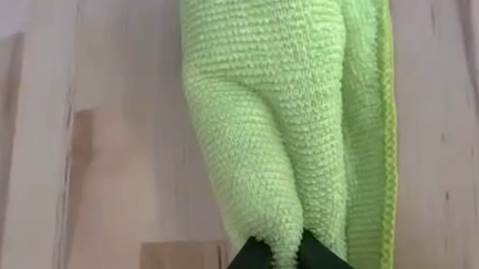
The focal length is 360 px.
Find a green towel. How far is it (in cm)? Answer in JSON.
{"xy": [289, 47], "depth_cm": 10.2}
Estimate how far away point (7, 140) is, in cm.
17.2
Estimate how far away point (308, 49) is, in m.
0.102
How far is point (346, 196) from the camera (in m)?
0.106
